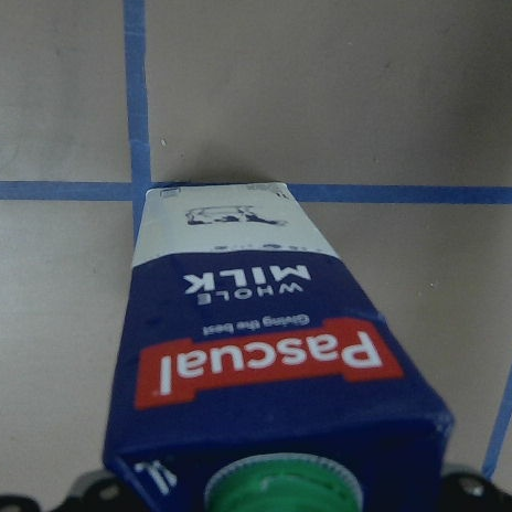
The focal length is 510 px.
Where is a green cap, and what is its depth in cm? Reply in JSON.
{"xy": [276, 484], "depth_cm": 10.7}
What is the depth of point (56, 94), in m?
0.251
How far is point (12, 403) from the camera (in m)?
0.314
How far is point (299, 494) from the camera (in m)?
0.107
